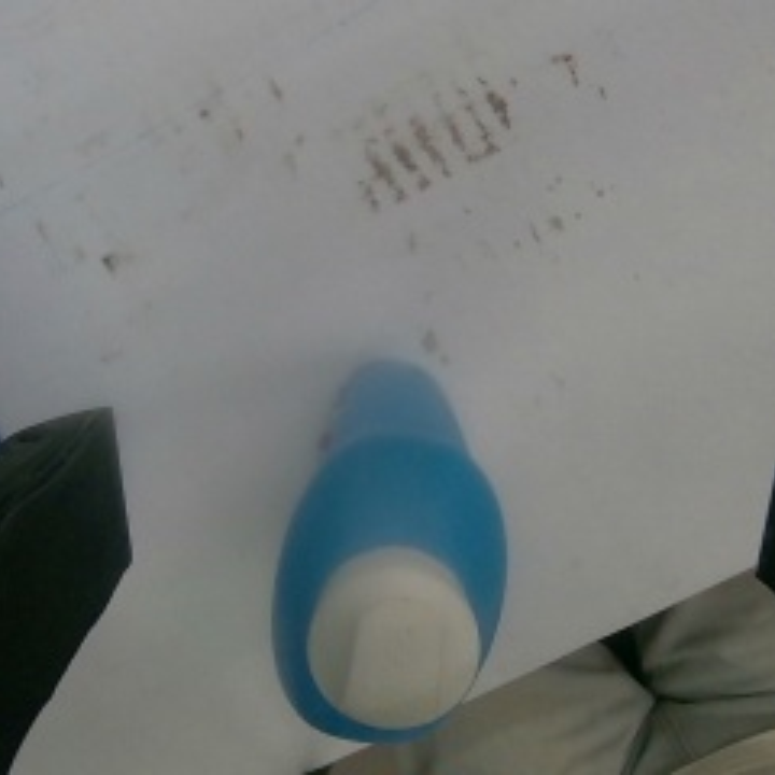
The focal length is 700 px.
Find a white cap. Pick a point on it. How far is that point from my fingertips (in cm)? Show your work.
Where the fingertips would meet: at (431, 434), depth ≈ 11.4 cm
White cap: at (392, 628), depth ≈ 12.8 cm
Forward = object depth - fingertip depth = 12.8 - 11.4 = 1.4 cm
Right of the fingertips ≈ -0.6 cm
Down from the fingertips ≈ 3.6 cm
Straight-line distance = sqrt(forward^2 + right^2 + down^2) = sqrt(1.4^2 + (-0.6)^2 + 3.6^2) = 3.9 cm
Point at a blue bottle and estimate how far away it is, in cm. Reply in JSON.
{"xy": [392, 557], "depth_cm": 13.5}
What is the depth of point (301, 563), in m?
0.149
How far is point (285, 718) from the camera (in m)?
0.335
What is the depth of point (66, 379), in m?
0.311
